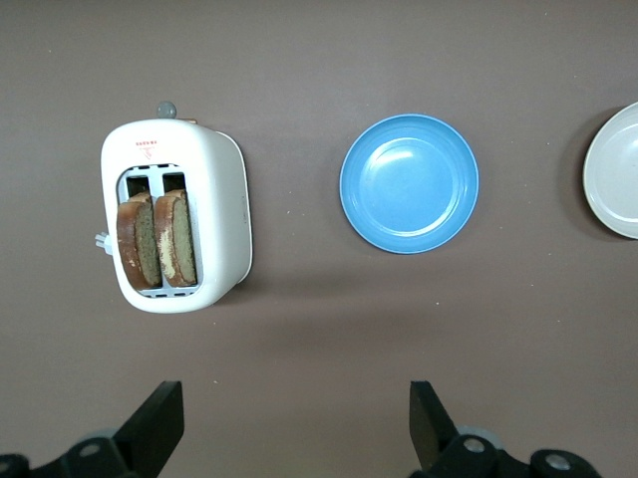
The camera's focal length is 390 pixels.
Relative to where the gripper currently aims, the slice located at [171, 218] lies 14 cm left and 7 cm up.
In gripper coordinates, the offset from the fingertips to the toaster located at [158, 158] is 17 cm left, 13 cm up and 26 cm forward.
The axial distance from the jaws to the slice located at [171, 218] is 23 cm.
